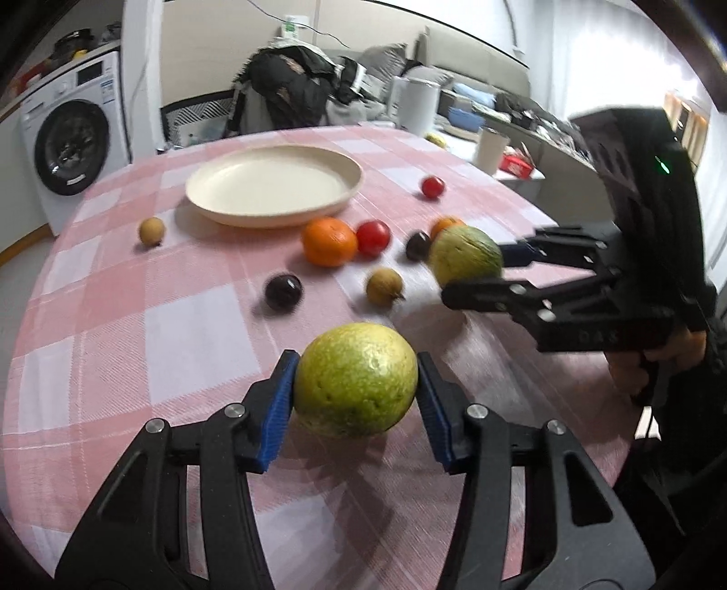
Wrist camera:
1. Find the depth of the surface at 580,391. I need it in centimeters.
14.8
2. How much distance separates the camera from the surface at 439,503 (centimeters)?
10.2
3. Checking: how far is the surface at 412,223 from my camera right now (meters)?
0.277
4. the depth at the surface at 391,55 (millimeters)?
1196
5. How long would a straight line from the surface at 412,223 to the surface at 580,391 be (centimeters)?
22.3
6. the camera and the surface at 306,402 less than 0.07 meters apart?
Nope.
